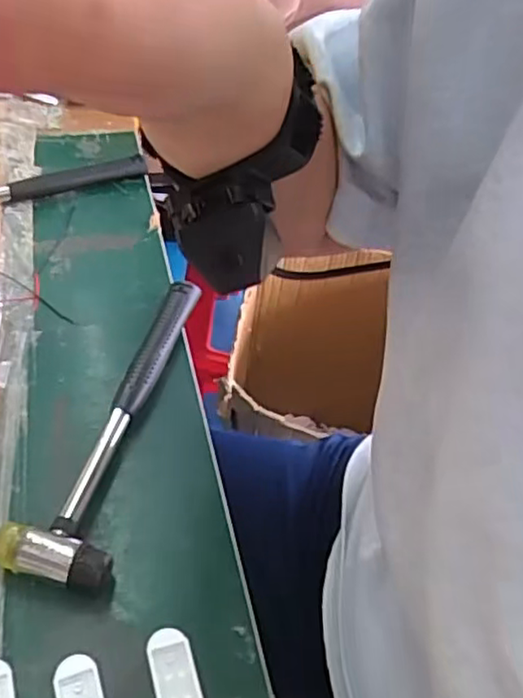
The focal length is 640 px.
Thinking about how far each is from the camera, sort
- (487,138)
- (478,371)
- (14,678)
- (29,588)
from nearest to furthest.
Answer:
1. (478,371)
2. (487,138)
3. (14,678)
4. (29,588)

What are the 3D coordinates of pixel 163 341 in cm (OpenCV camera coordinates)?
(-6.9, -0.5, 43.5)

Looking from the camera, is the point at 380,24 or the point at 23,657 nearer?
the point at 380,24

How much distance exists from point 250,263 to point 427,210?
0.321 feet

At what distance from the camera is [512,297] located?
217 mm

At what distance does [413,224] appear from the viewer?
0.296m

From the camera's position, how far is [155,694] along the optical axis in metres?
0.294

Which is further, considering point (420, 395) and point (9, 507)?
point (9, 507)

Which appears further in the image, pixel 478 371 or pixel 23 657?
pixel 23 657

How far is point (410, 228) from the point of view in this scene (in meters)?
0.297

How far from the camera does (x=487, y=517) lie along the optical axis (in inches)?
8.87

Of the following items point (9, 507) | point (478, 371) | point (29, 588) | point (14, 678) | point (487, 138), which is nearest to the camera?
point (478, 371)

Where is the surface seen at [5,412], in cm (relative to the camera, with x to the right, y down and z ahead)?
(-16.5, 4.1, 39.5)

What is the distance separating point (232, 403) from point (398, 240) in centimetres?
49.6

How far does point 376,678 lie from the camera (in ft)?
1.187

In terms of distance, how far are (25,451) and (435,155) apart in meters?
0.282

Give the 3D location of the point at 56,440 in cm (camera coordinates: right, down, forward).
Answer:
(-12.9, 5.7, 38.9)

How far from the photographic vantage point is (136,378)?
0.405 m

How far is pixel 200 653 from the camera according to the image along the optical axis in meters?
0.313

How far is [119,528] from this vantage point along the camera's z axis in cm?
35.1

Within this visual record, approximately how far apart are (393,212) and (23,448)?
0.255 metres

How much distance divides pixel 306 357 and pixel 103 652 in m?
0.855

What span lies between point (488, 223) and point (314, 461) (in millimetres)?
363
